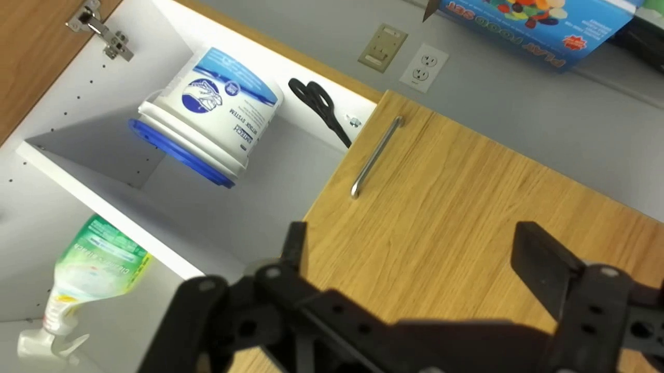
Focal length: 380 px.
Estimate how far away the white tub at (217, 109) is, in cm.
58.6
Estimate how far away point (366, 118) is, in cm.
54.8
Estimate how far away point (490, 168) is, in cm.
41.8
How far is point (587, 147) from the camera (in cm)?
76.0
